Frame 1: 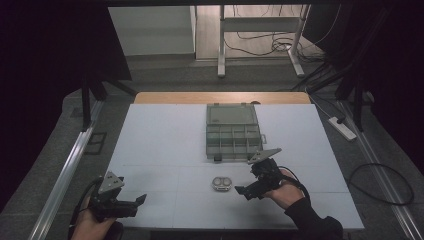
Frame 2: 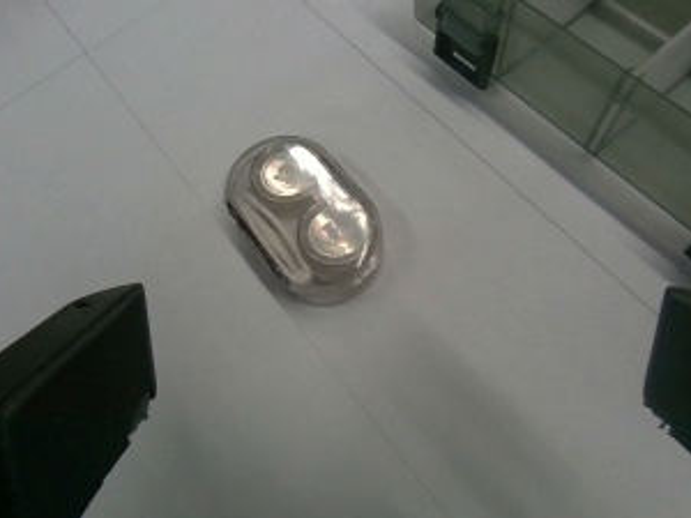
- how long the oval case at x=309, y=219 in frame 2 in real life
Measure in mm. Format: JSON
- {"estimate_mm": 65}
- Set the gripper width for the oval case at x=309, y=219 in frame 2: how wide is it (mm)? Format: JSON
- {"estimate_mm": 40}
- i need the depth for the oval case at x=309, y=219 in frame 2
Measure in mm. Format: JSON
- {"estimate_mm": 167}
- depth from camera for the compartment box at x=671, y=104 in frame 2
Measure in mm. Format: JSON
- {"estimate_mm": 138}
